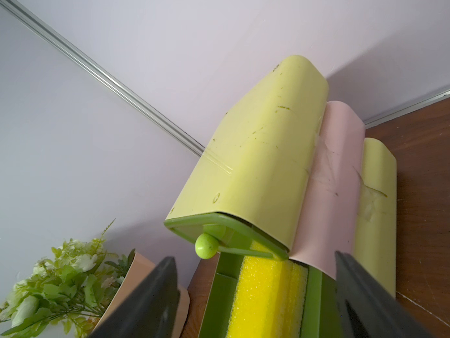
the move, not forward, that aims the claw at the yellow sponge? No need to be exact.
=> 2 cm to the right and 14 cm down, then it's aligned.
Going 3 cm along the direction the fingers point: short of the yellow sponge still? Return a boolean.
=> True
